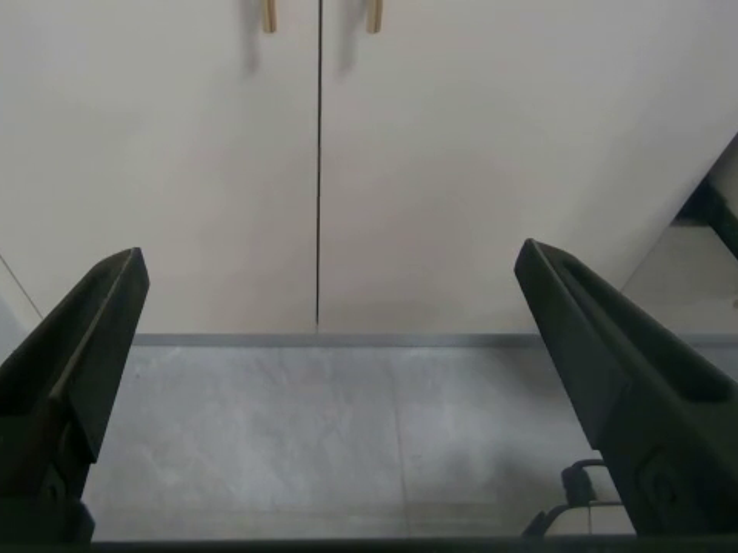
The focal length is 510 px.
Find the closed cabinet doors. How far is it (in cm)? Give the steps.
Pixel: (498, 154)
Edge pixels: (323, 166), (709, 166)
Apparent size = 709 - 323 = 386 px
True size ~ 39.3 cm
Depth = focal length * true size / apparent size = 510 * 39.3 / 386 = 51.9 cm
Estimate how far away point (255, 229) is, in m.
0.562
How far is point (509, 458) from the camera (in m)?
0.701
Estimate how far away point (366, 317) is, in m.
0.691
